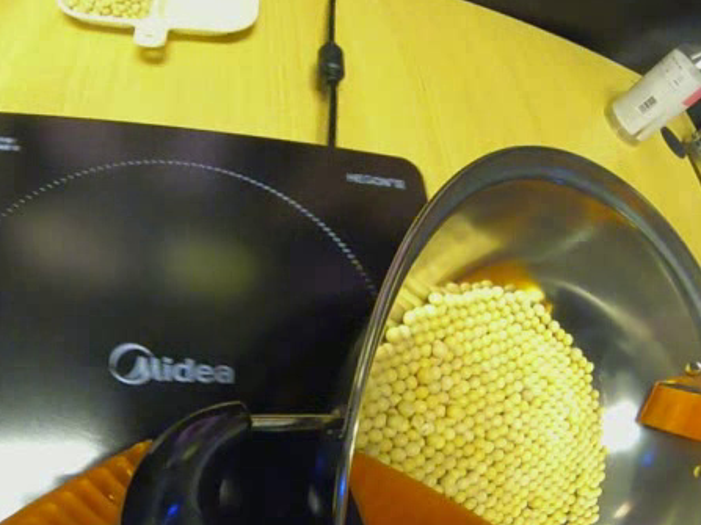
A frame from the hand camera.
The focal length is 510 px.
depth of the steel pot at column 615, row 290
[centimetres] 24.6 centimetres.
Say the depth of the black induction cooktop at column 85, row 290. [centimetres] 18.1 centimetres.
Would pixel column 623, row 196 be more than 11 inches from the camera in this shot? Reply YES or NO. NO.
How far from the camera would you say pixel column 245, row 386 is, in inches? 7.6 inches.
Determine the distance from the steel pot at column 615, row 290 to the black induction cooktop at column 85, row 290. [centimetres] 26.0 centimetres.
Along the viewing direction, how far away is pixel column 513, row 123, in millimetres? 418 millimetres.
